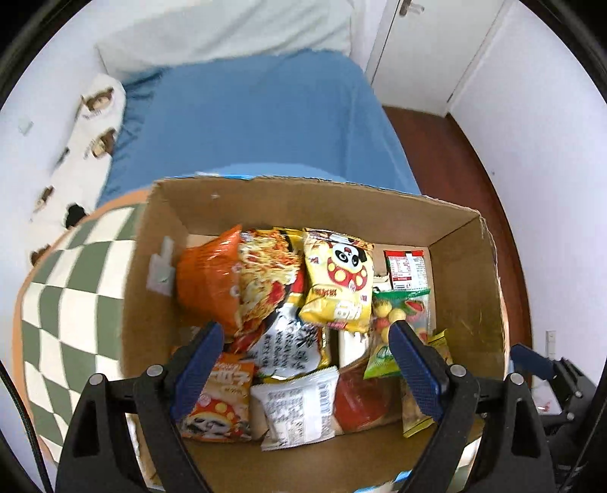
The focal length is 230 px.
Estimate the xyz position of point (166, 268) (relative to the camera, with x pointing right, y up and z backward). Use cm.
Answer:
(-12.1, -0.9, -17.9)

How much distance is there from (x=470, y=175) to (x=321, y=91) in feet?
4.44

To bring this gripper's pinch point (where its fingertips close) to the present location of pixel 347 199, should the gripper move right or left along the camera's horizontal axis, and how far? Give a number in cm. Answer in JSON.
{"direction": "right", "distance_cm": 3.6}

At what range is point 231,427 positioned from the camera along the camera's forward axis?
0.17m

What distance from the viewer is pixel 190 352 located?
0.08 meters

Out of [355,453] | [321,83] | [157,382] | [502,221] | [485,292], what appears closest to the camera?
[157,382]

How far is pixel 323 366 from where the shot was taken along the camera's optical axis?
0.21m

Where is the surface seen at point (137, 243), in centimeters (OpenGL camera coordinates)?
(-11.8, 1.0, -13.3)

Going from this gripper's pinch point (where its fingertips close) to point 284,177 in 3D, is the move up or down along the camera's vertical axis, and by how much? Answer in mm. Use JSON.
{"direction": "up", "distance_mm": 96}

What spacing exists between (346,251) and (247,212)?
0.315 feet

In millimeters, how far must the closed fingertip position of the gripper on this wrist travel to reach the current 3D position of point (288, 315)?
74

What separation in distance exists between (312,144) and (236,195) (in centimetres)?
61.3

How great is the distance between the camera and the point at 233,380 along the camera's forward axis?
0.18 m

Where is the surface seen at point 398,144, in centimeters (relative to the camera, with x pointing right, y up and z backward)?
(35.2, 43.0, -75.4)

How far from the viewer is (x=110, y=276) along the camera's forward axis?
0.20m

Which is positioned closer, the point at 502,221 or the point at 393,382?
the point at 393,382

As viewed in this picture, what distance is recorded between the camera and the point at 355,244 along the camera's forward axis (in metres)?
0.22

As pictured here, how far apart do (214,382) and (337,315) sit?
12.6 centimetres

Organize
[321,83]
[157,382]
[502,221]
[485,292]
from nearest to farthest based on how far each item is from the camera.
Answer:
[157,382]
[485,292]
[321,83]
[502,221]

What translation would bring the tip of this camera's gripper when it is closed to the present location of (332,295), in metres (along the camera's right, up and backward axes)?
(0.023, 0.004, -0.059)

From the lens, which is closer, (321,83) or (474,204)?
(321,83)

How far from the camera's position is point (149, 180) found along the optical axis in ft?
2.05

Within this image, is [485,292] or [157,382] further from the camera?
[485,292]

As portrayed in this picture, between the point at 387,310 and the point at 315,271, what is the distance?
8.1 centimetres

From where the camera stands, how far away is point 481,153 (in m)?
1.31

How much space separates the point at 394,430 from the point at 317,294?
0.619ft

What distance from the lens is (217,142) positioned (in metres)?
0.68
